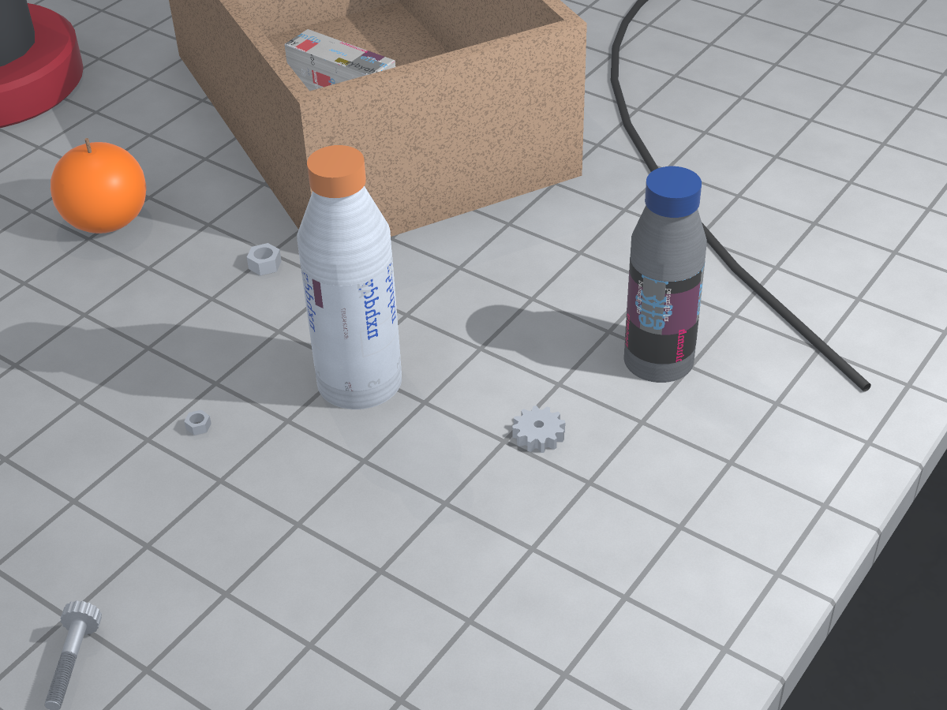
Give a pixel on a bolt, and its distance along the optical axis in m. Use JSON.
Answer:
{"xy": [77, 626], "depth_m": 0.699}

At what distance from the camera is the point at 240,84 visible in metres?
0.975

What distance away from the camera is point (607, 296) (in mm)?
898

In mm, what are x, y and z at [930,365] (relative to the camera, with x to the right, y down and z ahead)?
(273, 6, 843)

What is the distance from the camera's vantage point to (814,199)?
969 mm

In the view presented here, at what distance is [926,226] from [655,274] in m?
0.260

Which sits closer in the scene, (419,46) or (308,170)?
(308,170)

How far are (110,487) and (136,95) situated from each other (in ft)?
1.363

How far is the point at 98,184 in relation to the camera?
92.1 centimetres

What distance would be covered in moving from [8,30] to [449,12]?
13.05 inches

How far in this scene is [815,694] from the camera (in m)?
1.658

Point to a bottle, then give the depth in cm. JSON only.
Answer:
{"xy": [665, 278], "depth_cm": 78.4}

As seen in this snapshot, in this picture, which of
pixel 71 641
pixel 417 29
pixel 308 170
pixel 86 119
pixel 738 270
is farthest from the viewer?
pixel 417 29

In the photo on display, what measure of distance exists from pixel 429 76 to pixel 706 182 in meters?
0.223

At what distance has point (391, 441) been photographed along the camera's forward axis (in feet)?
2.648

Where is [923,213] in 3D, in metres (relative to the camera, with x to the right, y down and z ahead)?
(0.304, -0.096, 0.954)

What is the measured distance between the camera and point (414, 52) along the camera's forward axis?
3.683 feet

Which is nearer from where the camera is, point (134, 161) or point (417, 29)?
point (134, 161)

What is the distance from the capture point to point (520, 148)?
3.134 ft
